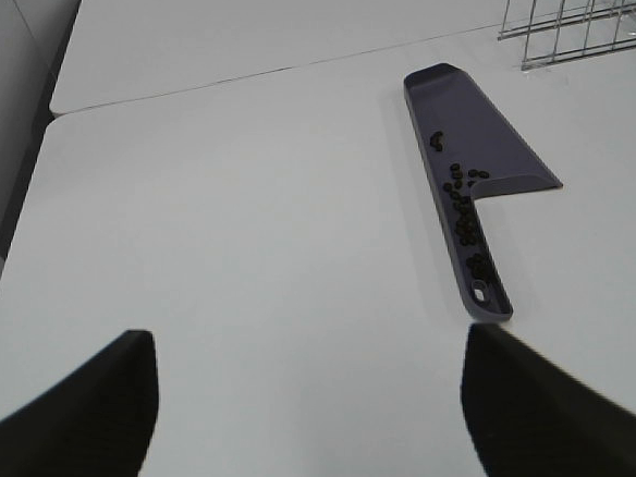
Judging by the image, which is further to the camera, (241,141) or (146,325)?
(241,141)

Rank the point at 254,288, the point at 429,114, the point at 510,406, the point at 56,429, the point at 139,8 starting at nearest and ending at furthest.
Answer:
1. the point at 56,429
2. the point at 510,406
3. the point at 254,288
4. the point at 429,114
5. the point at 139,8

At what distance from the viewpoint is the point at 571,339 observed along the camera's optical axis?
0.404 metres

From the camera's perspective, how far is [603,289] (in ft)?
1.404

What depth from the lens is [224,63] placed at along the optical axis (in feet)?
2.295

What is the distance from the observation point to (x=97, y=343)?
44.7 centimetres

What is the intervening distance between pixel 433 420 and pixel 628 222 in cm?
24.9

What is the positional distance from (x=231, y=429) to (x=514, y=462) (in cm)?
31.8

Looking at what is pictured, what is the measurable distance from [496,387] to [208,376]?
34.1 centimetres

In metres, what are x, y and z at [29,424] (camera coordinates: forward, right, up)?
(0.080, -0.042, -0.027)

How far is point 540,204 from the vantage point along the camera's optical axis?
0.491 metres

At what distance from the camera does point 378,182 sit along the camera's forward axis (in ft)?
1.741

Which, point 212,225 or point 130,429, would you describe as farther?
point 212,225

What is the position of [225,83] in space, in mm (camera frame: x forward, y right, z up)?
(671, -116, 196)

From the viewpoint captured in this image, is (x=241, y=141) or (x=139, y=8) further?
(x=139, y=8)

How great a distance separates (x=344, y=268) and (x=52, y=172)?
1.166 feet

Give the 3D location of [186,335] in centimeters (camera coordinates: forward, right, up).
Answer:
(44.1, -10.8, -8.0)

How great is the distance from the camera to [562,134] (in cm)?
54.8

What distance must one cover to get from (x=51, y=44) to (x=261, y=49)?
14.42 inches

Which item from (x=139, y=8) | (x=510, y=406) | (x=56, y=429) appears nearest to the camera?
(x=56, y=429)

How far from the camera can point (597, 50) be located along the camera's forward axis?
633 millimetres

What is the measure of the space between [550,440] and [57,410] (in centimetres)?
7.6

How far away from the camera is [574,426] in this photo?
8.0cm
